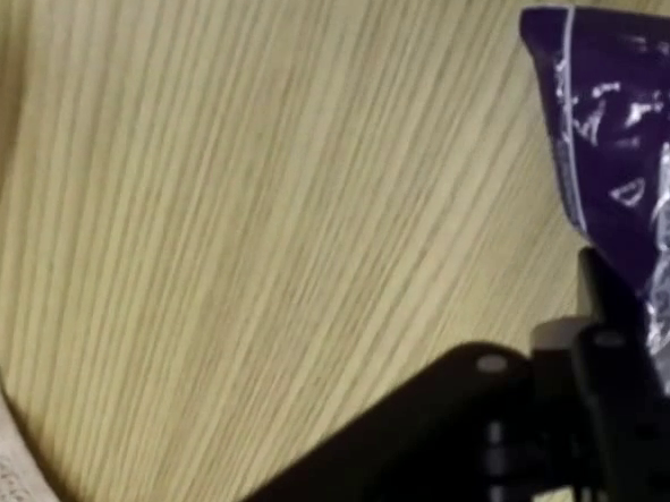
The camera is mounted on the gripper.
1. camera to the surface at (x=47, y=82) longer than camera to the surface at (x=231, y=490)? (yes/no)
no
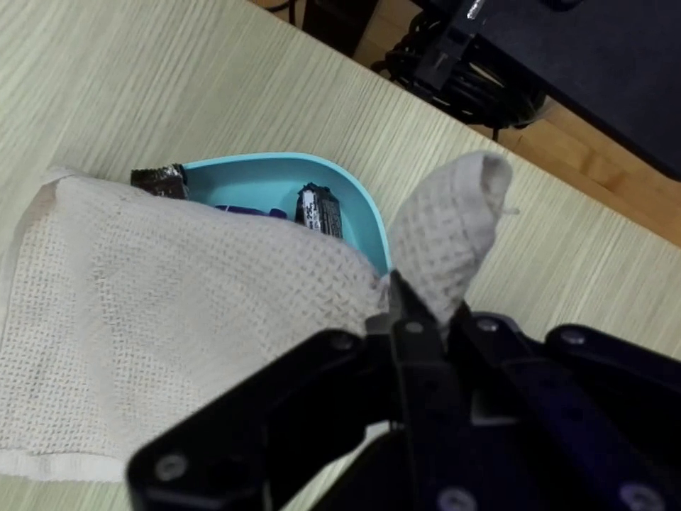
2. camera to the surface at (x=630, y=290) longer than camera to the surface at (x=266, y=351)? (yes/no)
yes
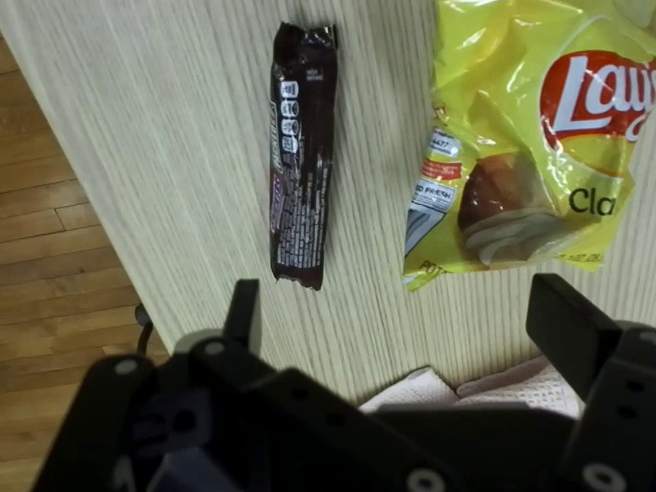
3. camera to the surface at (x=29, y=397) longer than camera to the surface at (x=249, y=133)? (yes/no)
yes
